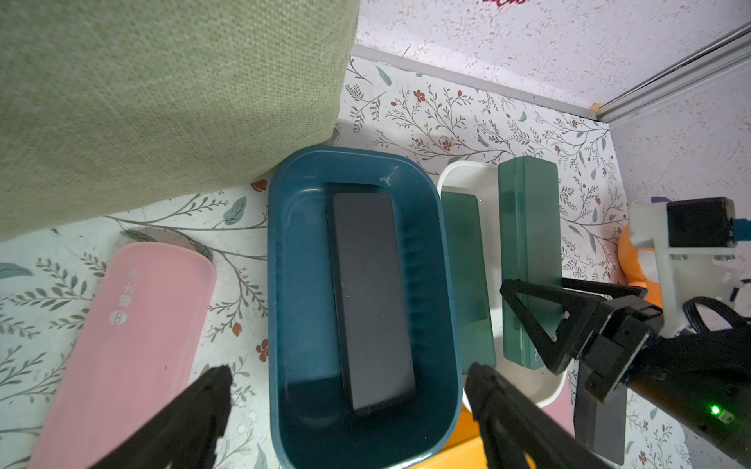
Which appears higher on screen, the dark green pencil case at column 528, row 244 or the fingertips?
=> the dark green pencil case at column 528, row 244
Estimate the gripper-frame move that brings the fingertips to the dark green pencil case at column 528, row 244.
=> 16.7 centimetres right, 3.7 centimetres down, 16.1 centimetres forward
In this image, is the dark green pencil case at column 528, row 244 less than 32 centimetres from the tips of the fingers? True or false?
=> true
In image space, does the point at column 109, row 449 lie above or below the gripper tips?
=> below
